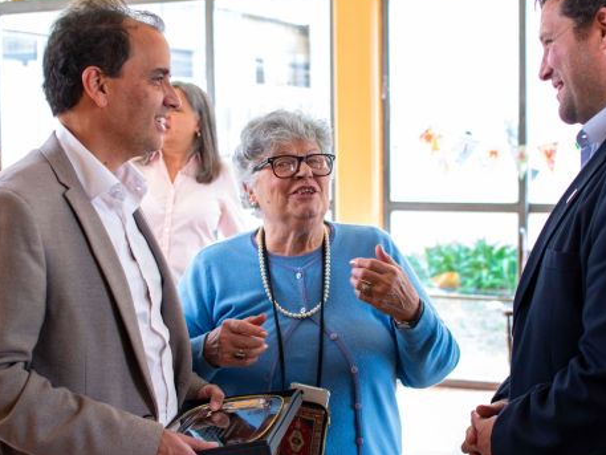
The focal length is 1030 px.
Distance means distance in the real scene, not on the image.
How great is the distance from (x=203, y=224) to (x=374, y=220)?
333 cm

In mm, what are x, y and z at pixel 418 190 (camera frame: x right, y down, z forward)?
(818, -262, 7332)

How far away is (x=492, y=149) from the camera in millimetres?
7104

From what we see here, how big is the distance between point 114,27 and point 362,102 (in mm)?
5365

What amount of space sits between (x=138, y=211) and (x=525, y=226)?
526 cm

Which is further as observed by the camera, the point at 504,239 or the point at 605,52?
the point at 504,239

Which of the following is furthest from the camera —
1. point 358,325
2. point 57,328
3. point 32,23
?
point 32,23

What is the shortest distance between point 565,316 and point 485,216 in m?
5.48

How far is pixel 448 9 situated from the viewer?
23.5ft

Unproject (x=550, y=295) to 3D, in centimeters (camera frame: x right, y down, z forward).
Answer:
(43, 12, 178)

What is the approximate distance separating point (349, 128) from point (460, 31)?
1.01 metres

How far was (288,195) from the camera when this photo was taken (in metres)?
2.40

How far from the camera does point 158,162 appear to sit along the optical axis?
4052 millimetres

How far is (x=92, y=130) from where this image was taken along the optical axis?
6.33 ft

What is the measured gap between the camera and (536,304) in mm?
1826

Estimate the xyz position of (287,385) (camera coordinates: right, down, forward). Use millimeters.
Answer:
(-36, 354, 2304)

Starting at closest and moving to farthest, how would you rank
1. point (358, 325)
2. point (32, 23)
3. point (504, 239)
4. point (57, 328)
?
point (57, 328) → point (358, 325) → point (504, 239) → point (32, 23)

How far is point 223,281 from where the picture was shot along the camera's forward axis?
8.06 feet

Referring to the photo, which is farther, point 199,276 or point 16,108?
point 16,108

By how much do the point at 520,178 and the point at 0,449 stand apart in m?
5.62

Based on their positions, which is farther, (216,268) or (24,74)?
(24,74)

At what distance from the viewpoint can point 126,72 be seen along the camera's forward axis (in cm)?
192

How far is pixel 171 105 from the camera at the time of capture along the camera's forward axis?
2.02 metres
